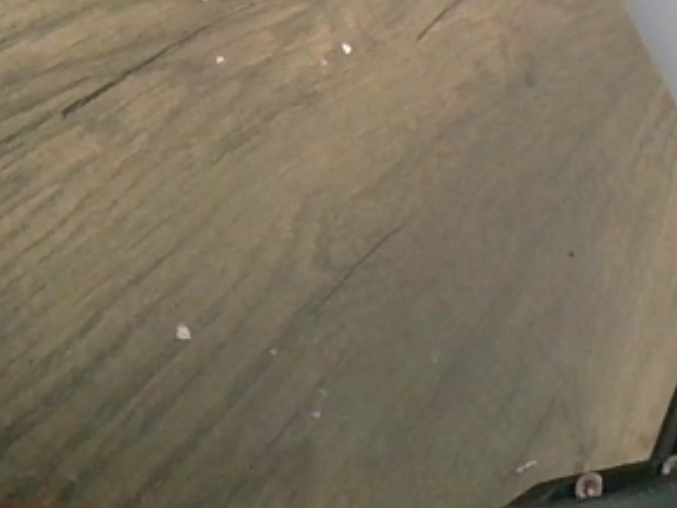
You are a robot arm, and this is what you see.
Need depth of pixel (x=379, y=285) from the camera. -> 14.6 inches
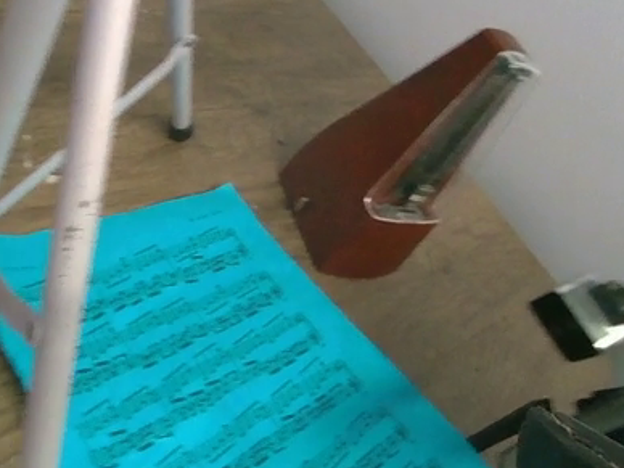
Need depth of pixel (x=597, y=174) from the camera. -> 27.8 inches
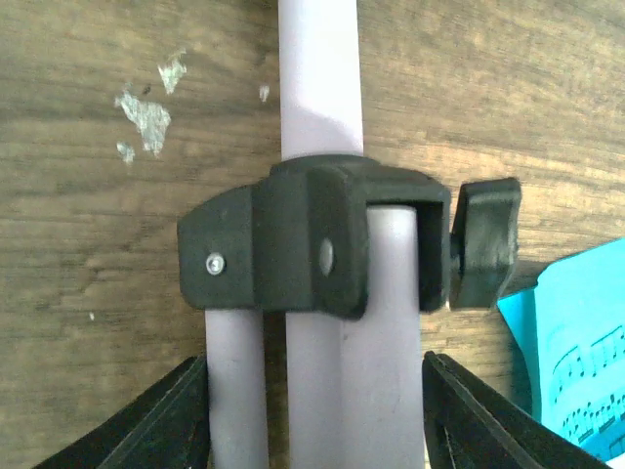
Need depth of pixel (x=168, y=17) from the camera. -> 4.0 inches
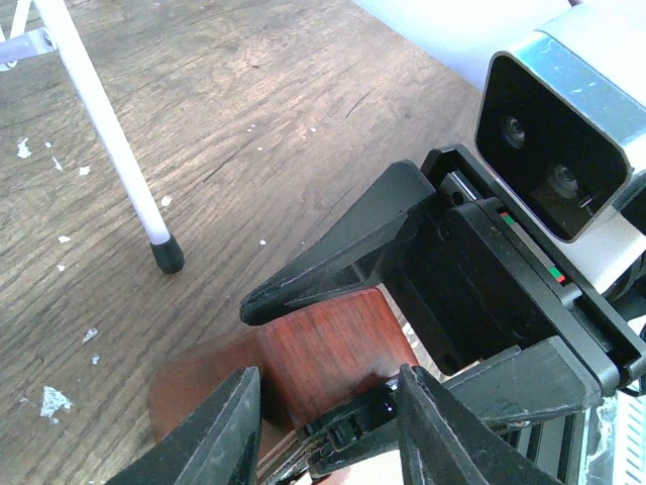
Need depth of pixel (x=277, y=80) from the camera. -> 17.5 inches
